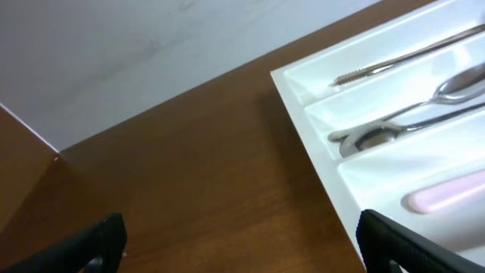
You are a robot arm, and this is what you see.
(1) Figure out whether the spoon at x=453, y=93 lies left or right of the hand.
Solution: right
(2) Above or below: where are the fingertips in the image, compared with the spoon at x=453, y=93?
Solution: Below.
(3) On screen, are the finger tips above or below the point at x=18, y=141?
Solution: Below.
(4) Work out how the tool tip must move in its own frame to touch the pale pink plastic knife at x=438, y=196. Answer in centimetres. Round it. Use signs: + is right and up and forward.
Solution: (17, -7, 10)
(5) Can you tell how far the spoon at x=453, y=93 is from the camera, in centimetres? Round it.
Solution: 28
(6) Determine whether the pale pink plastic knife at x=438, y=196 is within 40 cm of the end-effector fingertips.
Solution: Yep.
